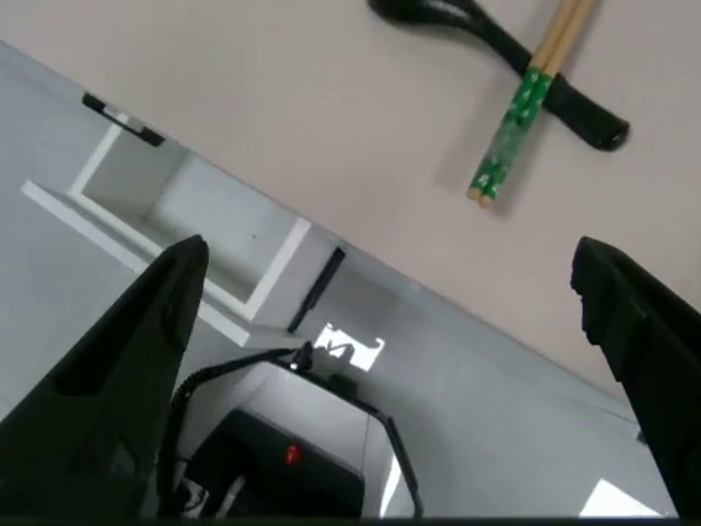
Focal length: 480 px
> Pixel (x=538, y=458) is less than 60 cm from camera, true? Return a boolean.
False
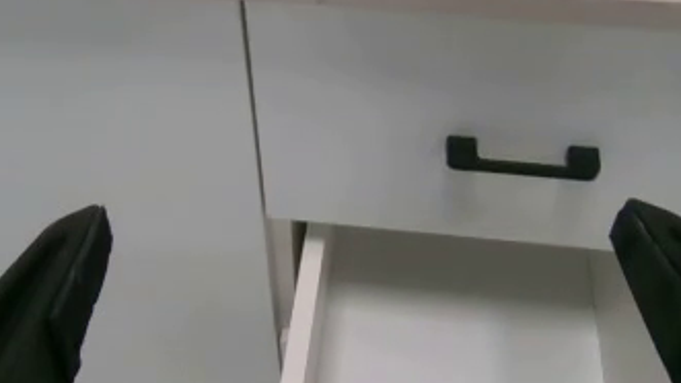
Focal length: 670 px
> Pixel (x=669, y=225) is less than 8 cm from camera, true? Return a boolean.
False
